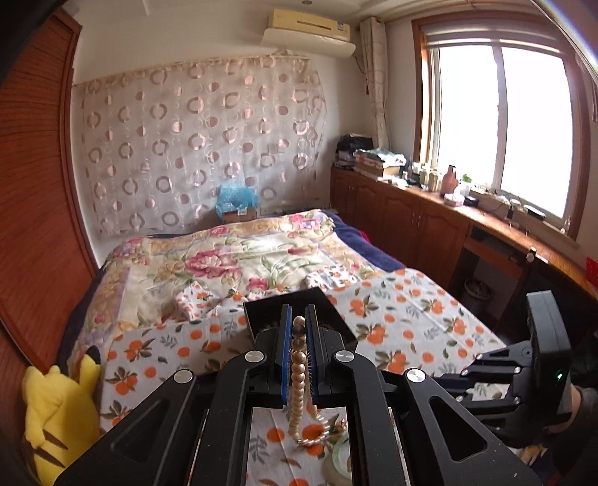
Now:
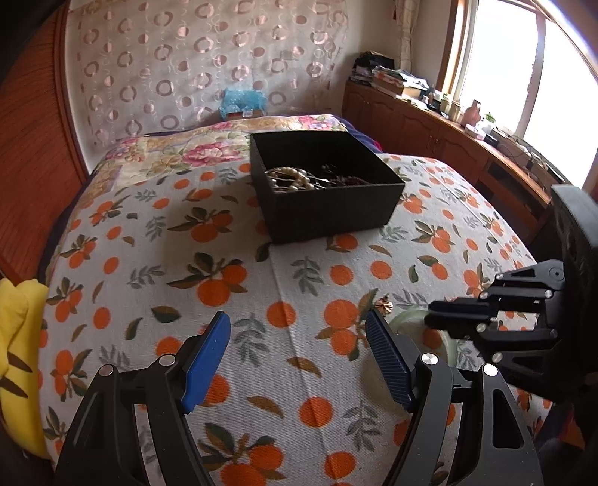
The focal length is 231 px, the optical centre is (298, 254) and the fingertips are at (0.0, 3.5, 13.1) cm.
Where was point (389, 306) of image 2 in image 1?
[346, 425]
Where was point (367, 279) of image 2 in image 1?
[332, 409]
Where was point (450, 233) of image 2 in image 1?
[406, 354]
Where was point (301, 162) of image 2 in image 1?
[283, 315]
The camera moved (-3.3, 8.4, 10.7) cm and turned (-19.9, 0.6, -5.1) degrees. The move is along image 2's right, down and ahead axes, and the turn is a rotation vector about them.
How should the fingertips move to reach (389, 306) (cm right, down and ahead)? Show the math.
Same point in image 1: (346, 425)
Lens distortion: large, but it has little effect on this depth
Corrected for the turn = (346, 425) rotated by (19.9, -0.6, 5.1) degrees = (326, 326)
Disparity in x = 326 - 389 = -63 px
Pixels from centre = 326 - 298 = 28 px
Depth = (focal length * move right - pixels from centre * move ahead) / disparity = (231 * (-3.3) - 28 * 10.7) / (-63) = (-762.3 - 299.6) / (-63) = -1061.9 / (-63) = 16.9 cm
Right of the camera ~ 7.2 cm
Down from the camera ~ 4.1 cm
From the fingertips = (right, down, depth) - fingertips = (7.2, 4.1, 16.9) - (0.0, 3.5, 13.1) = (7.2, 0.6, 3.8) cm
Between the fingers? no
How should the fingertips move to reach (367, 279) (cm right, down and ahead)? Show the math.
Same point in image 1: (332, 409)
Lens distortion: large, but it has little effect on this depth
Corrected for the turn = (332, 409) rotated by (19.9, -0.6, 5.1) degrees = (316, 313)
Disparity in x = 316 - 367 = -51 px
Pixels from centre = 316 - 298 = 18 px
Depth = (focal length * move right - pixels from centre * move ahead) / disparity = (231 * (-3.3) - 18 * 10.7) / (-51) = (-762.3 - 192.6) / (-51) = -954.9 / (-51) = 18.7 cm
Right of the camera ~ 5.8 cm
Down from the camera ~ 2.1 cm
From the fingertips = (right, down, depth) - fingertips = (5.8, 2.1, 18.7) - (0.0, 3.5, 13.1) = (5.8, -1.4, 5.6) cm
Between the fingers? no
